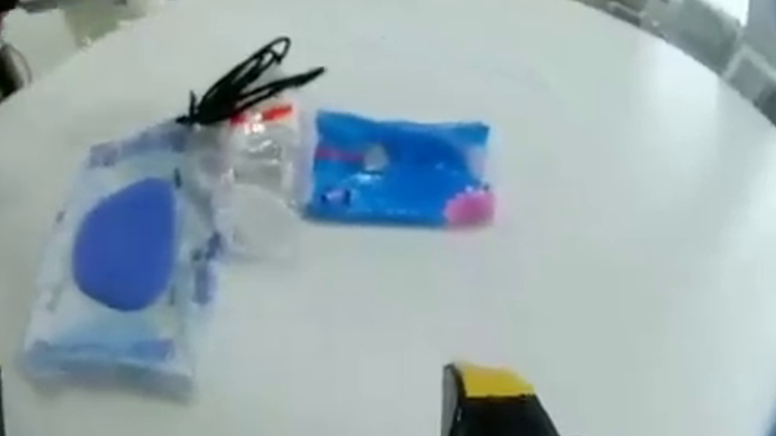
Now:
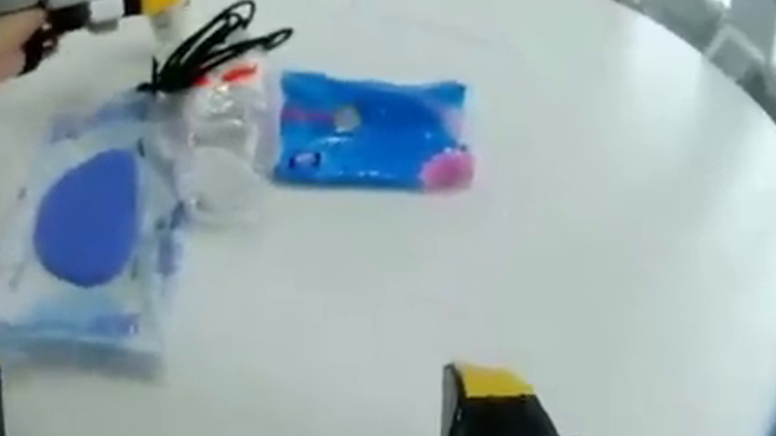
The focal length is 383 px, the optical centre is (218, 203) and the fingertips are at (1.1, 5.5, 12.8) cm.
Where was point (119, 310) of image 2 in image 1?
[156, 335]
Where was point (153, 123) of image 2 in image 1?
[190, 155]
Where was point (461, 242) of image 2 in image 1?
[482, 276]
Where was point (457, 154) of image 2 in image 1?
[479, 193]
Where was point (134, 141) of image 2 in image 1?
[170, 171]
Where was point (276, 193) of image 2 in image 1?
[309, 229]
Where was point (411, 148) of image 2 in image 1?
[437, 186]
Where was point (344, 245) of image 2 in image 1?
[372, 279]
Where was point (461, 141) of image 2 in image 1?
[484, 180]
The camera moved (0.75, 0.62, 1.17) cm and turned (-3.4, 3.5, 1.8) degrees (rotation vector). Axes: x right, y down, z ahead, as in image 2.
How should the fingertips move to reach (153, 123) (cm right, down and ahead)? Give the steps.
Same point in image 1: (190, 155)
Lens distortion: too large to triangulate
Depth ≈ 28.2 cm
Right of the camera ≈ -4.9 cm
Down from the camera ≈ -6.1 cm
Offset = (right, down, depth) - fingertips = (-4.9, -6.1, 28.2) - (1.1, 5.5, 12.8) = (-6.0, -11.6, 15.4) cm
Between the fingers? no
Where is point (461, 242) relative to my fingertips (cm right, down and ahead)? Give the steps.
Same point in image 1: (482, 276)
Lens distortion: too large to triangulate
Depth ≈ 18.0 cm
Right of the camera ≈ 13.4 cm
Down from the camera ≈ 2.1 cm
Offset = (right, down, depth) - fingertips = (13.4, 2.1, 18.0) - (1.1, 5.5, 12.8) = (12.3, -3.4, 5.2) cm
Between the fingers? no
